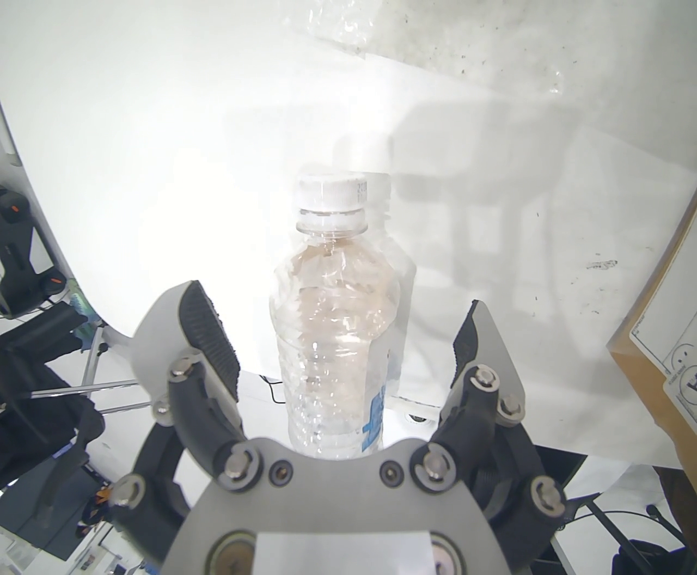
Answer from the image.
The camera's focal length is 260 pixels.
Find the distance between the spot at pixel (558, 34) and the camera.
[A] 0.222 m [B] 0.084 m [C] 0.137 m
B
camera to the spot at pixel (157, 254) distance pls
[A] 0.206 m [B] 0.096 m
A
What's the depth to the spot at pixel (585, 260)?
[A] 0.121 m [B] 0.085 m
A
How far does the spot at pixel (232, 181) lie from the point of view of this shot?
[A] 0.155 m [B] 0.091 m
A
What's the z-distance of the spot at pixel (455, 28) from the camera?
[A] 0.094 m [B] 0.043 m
A
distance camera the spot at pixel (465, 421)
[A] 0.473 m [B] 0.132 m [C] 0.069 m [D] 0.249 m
C
